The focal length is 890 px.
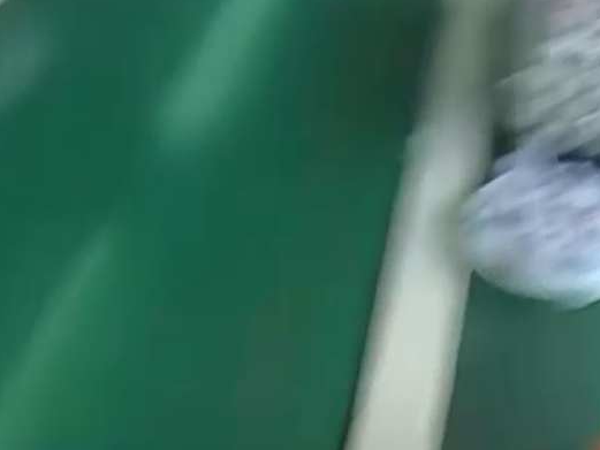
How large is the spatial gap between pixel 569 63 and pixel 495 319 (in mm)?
189

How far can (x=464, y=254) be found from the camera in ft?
1.744

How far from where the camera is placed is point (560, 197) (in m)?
0.554

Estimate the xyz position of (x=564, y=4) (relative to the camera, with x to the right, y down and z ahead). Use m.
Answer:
(0.182, -0.153, 0.596)

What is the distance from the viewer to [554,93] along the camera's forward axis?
58.8 centimetres

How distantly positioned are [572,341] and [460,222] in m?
0.102

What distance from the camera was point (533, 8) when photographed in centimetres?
62.9

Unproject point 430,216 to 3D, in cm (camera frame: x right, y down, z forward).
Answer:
(8.3, -0.5, 56.2)

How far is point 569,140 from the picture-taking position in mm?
601

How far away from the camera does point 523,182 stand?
56.9 cm

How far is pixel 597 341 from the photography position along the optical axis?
0.506 meters

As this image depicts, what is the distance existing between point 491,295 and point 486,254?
3.4 centimetres

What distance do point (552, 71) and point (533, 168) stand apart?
6.7 cm

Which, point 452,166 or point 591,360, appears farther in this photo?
point 452,166

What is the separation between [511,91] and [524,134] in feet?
0.101

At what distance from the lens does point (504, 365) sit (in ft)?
1.639

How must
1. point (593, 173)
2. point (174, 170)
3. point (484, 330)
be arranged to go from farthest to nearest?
point (174, 170), point (593, 173), point (484, 330)

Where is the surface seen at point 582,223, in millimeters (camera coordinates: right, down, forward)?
(175, -1, 538)

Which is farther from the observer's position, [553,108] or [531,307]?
[553,108]

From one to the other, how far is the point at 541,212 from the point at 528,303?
6.8 cm

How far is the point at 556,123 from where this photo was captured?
1.957 ft

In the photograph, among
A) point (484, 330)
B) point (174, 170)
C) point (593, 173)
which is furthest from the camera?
point (174, 170)

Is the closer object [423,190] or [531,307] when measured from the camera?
[531,307]
